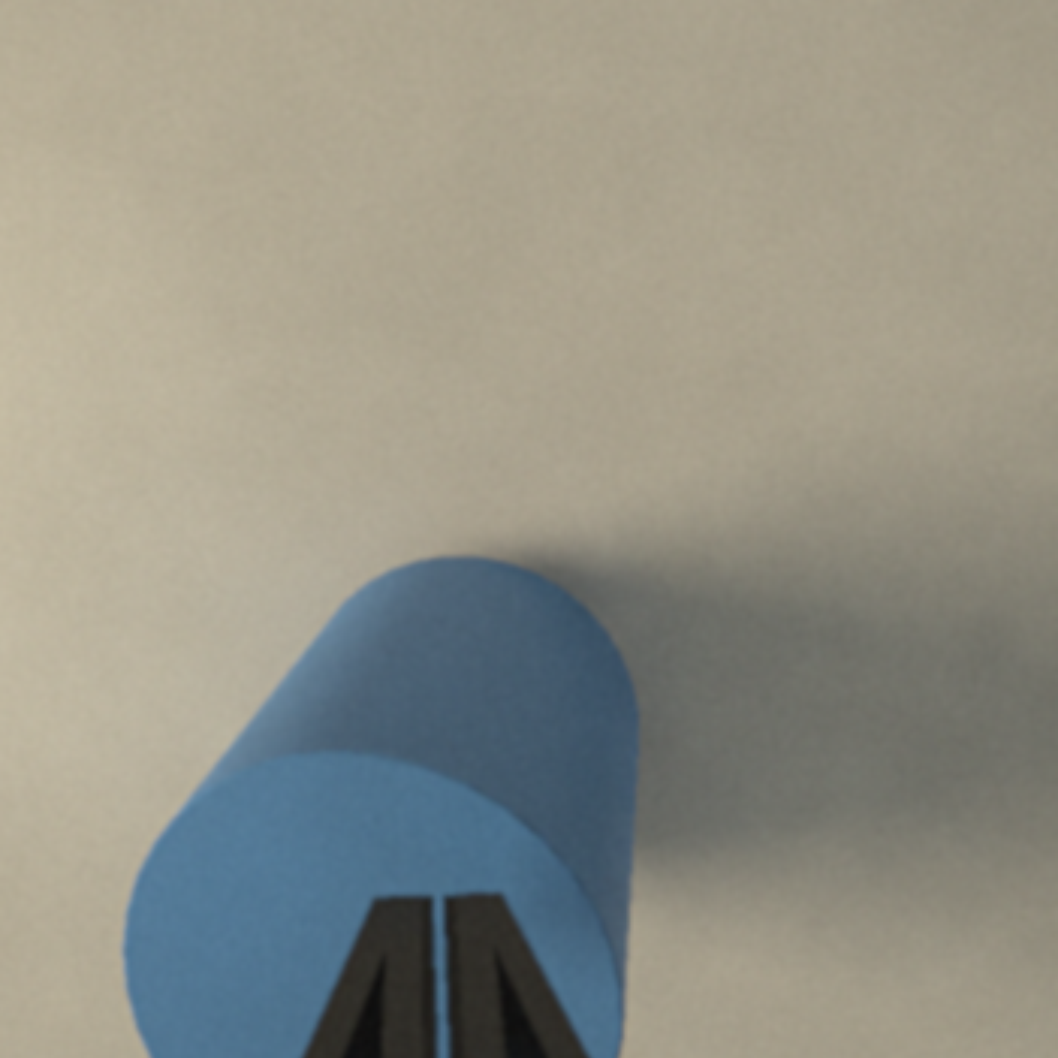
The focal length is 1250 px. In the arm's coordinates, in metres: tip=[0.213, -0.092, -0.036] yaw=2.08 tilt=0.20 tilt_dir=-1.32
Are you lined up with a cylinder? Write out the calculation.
Cylinder: at (393, 791)
Spot straight below the gripper: (458, 887)
Offset right in the image ≈ -0.006 m
Offset up in the image ≈ 0.010 m
Image right, in the arm's axes = (cos(yaw), sin(yaw)) = (cos(2.08), sin(2.08)) = (-0.487, 0.873)
Image up, in the arm's axes = (-sin(yaw), cos(yaw)) = (-0.873, -0.487)
Move = offset right × image right + offset up × image up = -0.006 × (-0.487, 0.873) + 0.010 × (-0.873, -0.487) = (-0.006, -0.010) m
Target = tip + move = (0.213, -0.092) + (-0.006, -0.010) = (0.207, -0.102) m
Distance to move = √((-0.006)² + (-0.010)²) = 0.012 m
Lined up (within 0.02 m)? 0.012 < 0.02, so yes
